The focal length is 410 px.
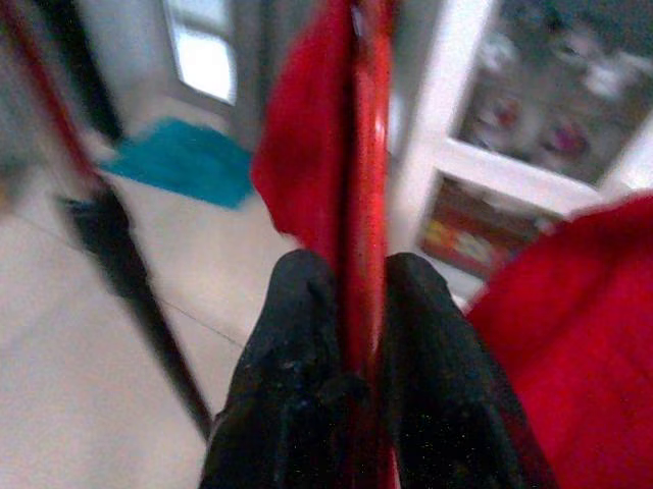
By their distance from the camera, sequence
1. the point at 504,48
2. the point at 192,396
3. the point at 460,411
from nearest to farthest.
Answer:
the point at 460,411, the point at 192,396, the point at 504,48

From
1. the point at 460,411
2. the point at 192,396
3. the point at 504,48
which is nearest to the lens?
the point at 460,411

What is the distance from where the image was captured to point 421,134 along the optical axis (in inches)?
25.79

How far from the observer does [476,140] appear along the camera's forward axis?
0.644 m

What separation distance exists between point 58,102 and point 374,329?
0.150 meters

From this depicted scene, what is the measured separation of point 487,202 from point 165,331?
60.1 cm

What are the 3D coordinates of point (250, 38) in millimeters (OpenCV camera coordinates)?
(-164, -440, 902)

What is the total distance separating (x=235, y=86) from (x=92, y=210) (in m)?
0.889

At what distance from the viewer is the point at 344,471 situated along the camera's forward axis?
0.070 meters

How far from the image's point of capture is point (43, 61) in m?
0.146

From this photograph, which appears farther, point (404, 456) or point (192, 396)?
point (192, 396)

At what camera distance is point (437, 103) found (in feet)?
2.011

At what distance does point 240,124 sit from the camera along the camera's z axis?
104.8 centimetres

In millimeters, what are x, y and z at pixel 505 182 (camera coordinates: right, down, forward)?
(285, -86, 644)

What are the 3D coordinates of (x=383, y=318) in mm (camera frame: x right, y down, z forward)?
(11, 16, 79)

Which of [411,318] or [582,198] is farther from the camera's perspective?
[582,198]

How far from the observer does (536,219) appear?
0.691 metres

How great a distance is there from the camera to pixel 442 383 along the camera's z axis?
0.061 m

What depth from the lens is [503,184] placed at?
649mm

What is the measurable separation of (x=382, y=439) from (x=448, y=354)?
23 mm

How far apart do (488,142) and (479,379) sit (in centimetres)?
65.3

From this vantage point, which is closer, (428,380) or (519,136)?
(428,380)

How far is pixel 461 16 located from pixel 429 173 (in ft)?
0.810
